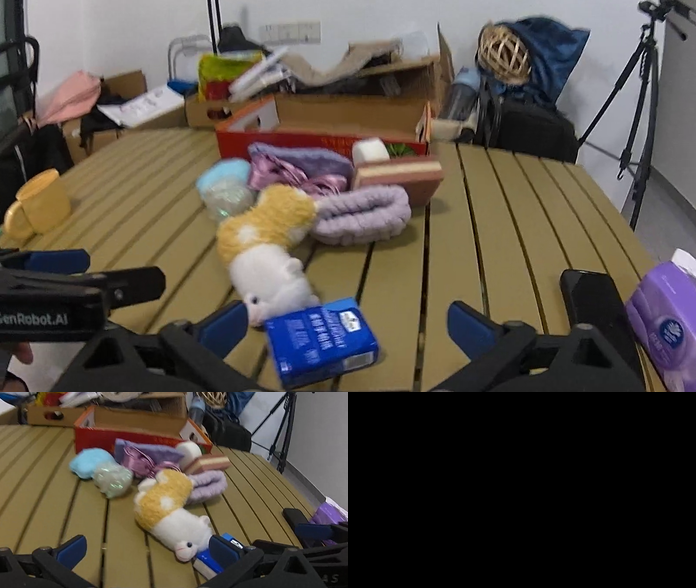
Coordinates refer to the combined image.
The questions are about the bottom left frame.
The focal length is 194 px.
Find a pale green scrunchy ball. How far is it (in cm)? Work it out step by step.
Location: (112, 477)
Edges: (95, 470), (127, 489)
Apparent size = sqrt((127 - 95)^2 + (489 - 470)^2) = 37 px
Physical size: about 6.0 cm
Depth = focal length * physical size / apparent size = 194 * 6.0 / 37 = 31.5 cm
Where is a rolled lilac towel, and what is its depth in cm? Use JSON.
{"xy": [208, 485], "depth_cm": 32.3}
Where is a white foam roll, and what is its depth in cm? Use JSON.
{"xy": [189, 449], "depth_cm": 37.9}
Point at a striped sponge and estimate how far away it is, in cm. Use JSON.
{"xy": [209, 464], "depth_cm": 34.4}
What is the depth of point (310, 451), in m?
1.680
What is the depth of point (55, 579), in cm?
6.7
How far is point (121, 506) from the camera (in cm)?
30.5
